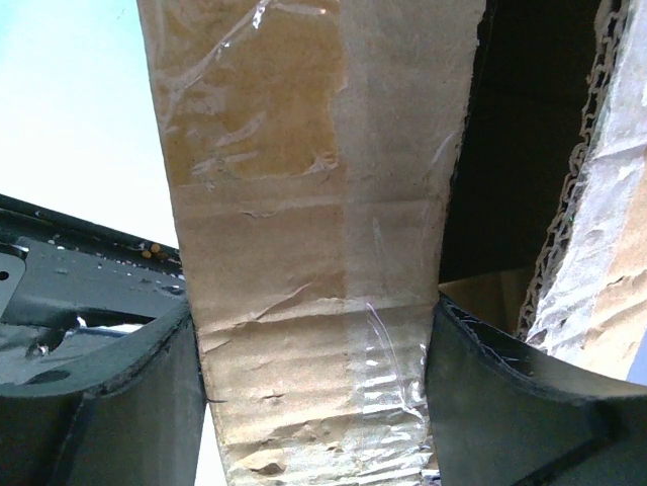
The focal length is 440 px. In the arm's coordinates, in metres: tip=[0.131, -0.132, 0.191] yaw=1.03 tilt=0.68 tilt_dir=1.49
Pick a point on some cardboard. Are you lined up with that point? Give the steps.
Cardboard: pixel (310, 91)
Where the gripper would land if lowered vertically: (320, 295)
Error right in the picture ~ -0.017 m
Error up in the picture ~ 0.076 m
Picture right, in the arm's axes = (cos(yaw), sin(yaw)) = (cos(1.03), sin(1.03)) = (0.515, 0.857)
Picture up, in the arm's axes = (-sin(yaw), cos(yaw)) = (-0.857, 0.515)
Move = error right * picture right + error up * picture up = -0.017 * (0.515, 0.857) + 0.076 * (-0.857, 0.515) = (-0.074, 0.025) m
Target = tip + move = (0.131, -0.132) + (-0.074, 0.025) = (0.057, -0.107) m
Distance to move = sqrt((-0.074)**2 + 0.025**2) = 0.078 m
Lined up (within 0.02 m)? 0.078 >= 0.02, so no
